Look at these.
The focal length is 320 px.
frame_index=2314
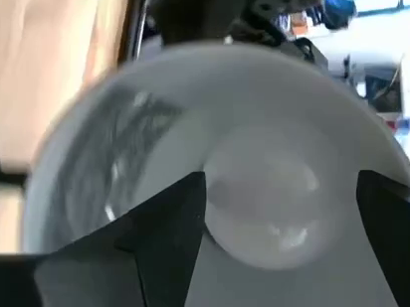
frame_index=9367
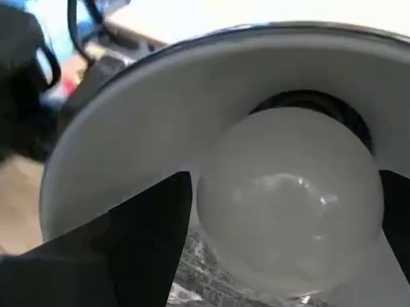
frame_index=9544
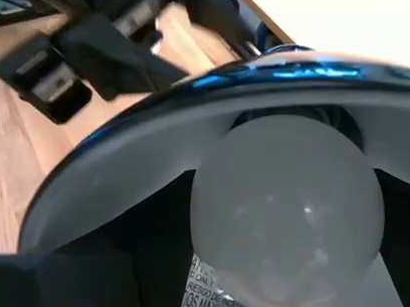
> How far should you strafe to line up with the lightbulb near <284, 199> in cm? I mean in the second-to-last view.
0.3cm left.
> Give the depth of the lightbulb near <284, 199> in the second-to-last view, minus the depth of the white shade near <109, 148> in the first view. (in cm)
-3.8cm.
